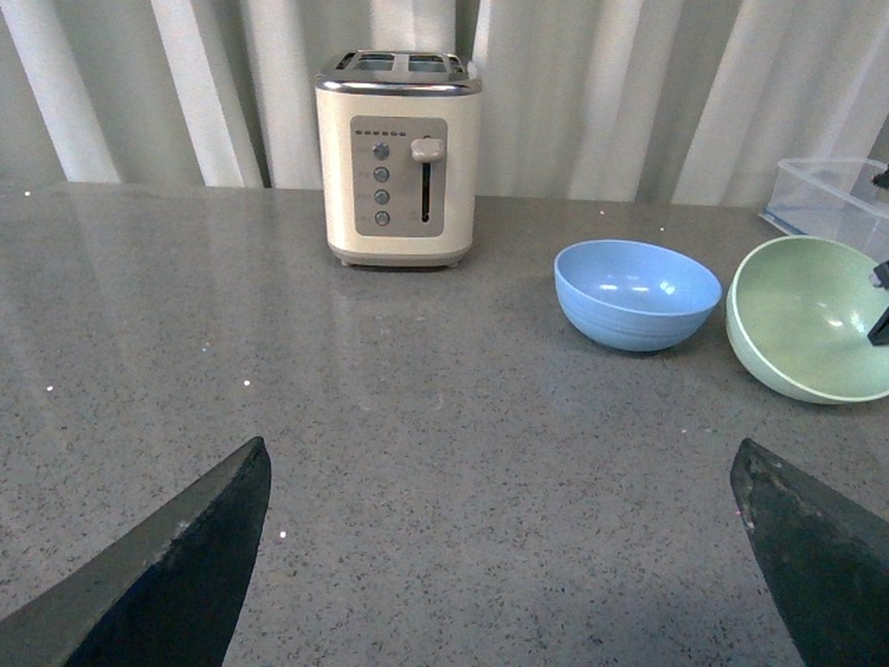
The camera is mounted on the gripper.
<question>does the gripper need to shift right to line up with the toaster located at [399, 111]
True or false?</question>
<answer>false</answer>
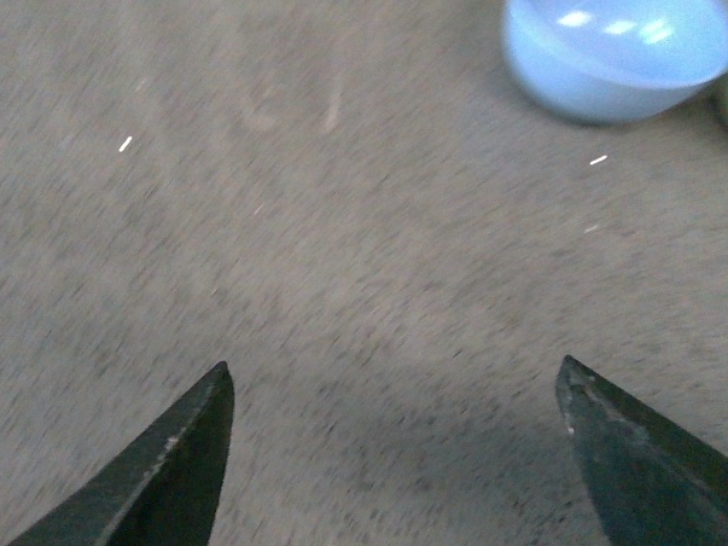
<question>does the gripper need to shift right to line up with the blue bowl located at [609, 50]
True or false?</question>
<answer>true</answer>
